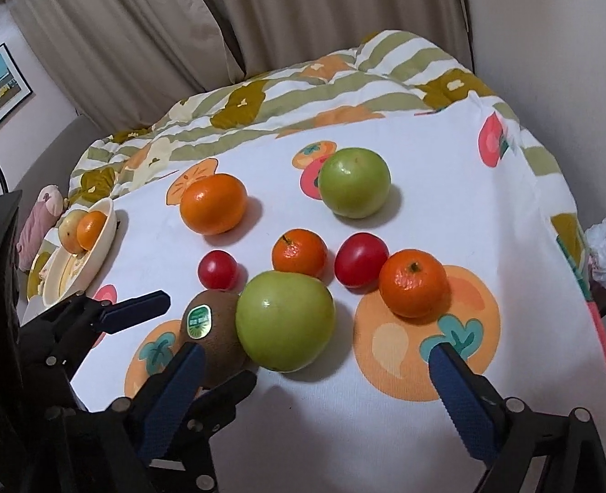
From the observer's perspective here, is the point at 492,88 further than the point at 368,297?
Yes

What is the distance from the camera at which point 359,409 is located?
129mm

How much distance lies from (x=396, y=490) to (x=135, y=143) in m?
1.542

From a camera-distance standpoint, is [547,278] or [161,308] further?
[161,308]

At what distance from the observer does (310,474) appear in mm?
114

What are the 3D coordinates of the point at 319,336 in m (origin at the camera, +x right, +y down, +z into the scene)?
(0.008, 0.043, 0.131)

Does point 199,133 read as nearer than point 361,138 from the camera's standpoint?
No

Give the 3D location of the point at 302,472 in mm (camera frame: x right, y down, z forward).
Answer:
(-2, 122, 115)

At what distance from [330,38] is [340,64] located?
25.6 cm

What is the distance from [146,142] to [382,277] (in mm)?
1419

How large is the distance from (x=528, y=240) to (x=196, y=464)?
178 millimetres

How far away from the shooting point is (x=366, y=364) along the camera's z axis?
0.143 metres

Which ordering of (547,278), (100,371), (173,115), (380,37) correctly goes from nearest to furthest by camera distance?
(547,278), (100,371), (380,37), (173,115)

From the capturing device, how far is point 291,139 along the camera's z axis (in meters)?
0.312

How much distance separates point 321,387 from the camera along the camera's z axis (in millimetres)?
143

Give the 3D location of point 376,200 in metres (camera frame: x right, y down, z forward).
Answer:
(0.049, -0.032, 0.183)

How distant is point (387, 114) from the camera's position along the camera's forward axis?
0.564m

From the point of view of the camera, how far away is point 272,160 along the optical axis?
0.972 ft

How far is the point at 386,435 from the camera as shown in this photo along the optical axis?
0.116m

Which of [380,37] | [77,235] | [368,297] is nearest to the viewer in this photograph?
[368,297]

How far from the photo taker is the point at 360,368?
0.143 meters

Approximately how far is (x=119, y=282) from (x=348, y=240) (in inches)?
10.45

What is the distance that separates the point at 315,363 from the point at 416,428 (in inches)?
2.76
